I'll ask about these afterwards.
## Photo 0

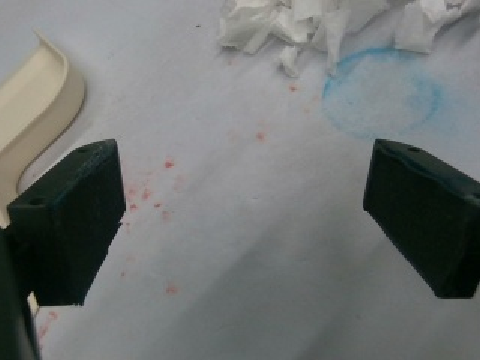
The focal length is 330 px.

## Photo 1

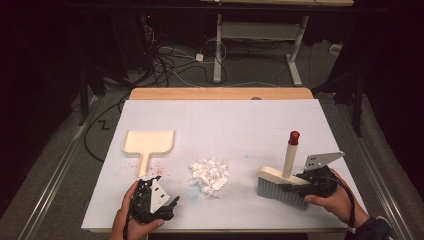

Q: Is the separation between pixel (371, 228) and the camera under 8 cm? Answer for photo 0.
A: Nope
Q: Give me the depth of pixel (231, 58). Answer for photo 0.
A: Close to 17.6 cm.
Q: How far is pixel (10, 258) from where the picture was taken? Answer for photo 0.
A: Pixel (10, 258) sits about 6.2 cm away.
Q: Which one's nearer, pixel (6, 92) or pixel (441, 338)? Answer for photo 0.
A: Pixel (441, 338) is nearer the lens.
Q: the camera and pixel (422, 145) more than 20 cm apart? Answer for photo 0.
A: Nope
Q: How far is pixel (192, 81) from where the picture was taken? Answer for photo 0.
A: About 17.8 cm.
